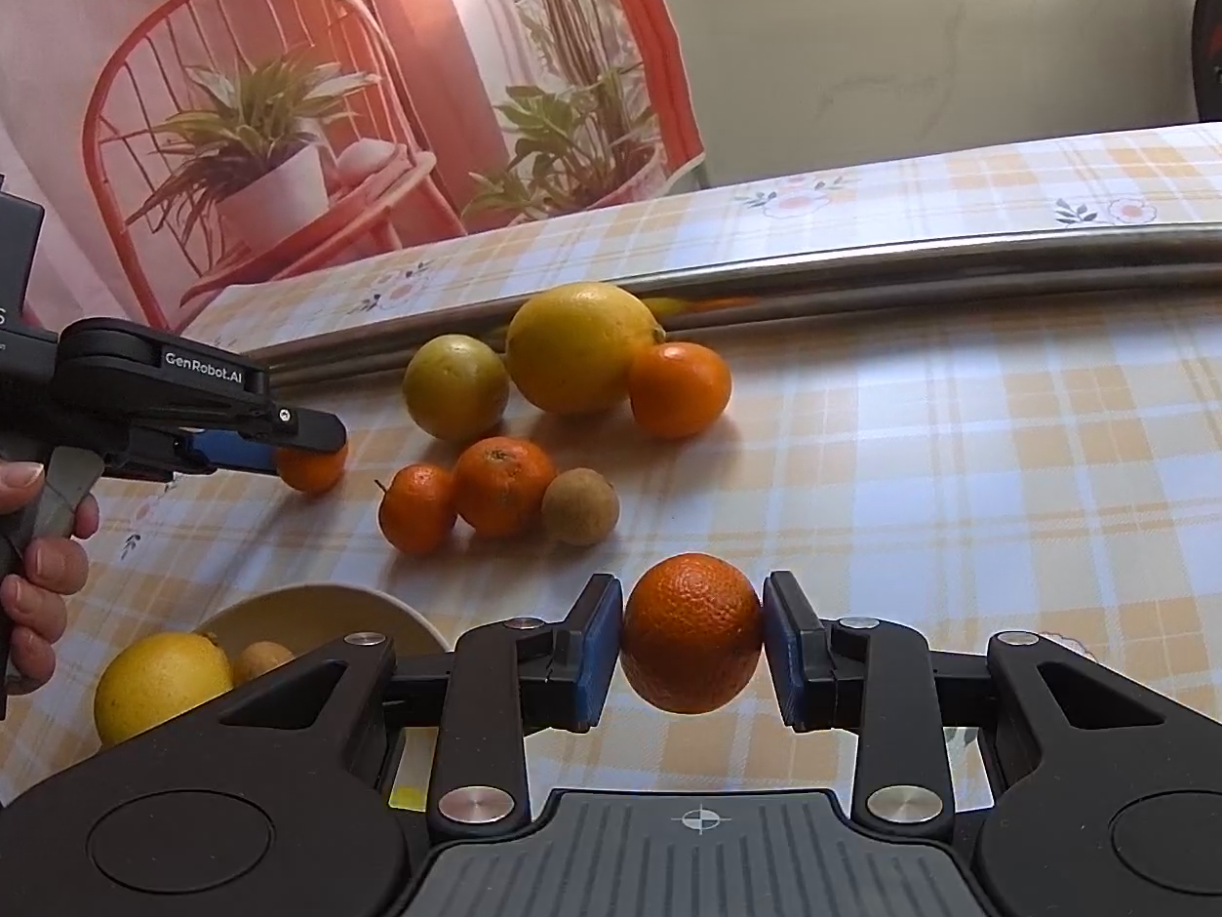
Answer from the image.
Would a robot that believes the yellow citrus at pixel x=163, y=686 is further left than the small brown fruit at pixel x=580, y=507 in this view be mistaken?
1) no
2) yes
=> 1
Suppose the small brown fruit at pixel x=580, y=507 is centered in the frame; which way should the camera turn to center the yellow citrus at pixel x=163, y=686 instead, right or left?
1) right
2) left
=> 2
